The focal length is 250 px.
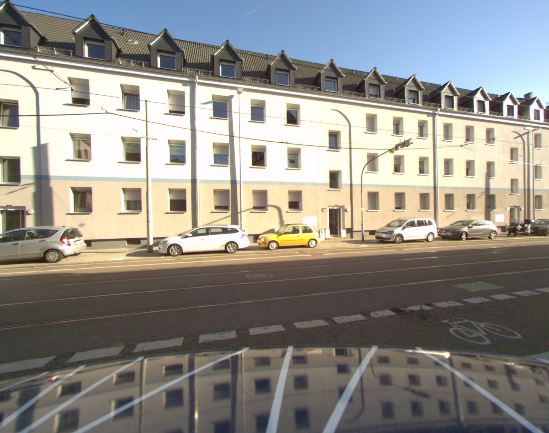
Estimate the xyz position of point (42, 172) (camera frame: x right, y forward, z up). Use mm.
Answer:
(-12598, 14587, 2398)

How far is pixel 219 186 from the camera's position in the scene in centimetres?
1653

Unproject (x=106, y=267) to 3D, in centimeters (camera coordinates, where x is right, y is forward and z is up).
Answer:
(-682, 1068, -212)

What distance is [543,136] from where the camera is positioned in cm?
2359

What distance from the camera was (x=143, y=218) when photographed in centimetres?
1559

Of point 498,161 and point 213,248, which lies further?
point 498,161

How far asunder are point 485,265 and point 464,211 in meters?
16.9

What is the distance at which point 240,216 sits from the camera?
16.8 meters

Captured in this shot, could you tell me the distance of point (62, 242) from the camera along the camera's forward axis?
38.4 ft

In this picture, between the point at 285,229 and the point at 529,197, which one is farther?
the point at 529,197

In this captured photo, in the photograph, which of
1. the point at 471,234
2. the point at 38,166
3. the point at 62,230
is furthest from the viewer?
the point at 471,234

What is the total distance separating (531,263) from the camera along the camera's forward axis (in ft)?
25.3

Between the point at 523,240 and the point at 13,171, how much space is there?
31945 mm

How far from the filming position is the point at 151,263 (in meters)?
11.5

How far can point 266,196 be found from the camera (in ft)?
57.8

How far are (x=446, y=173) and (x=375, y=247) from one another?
1241 cm

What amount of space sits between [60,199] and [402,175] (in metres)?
23.0

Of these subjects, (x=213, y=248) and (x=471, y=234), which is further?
(x=471, y=234)

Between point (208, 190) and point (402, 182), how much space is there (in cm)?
1517

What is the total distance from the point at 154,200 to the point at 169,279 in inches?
387

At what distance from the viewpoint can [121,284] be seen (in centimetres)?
734

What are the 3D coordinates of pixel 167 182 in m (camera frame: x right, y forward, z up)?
(-6.48, 15.90, 2.05)

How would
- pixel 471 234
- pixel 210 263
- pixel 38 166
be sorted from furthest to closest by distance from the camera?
pixel 471 234 → pixel 38 166 → pixel 210 263
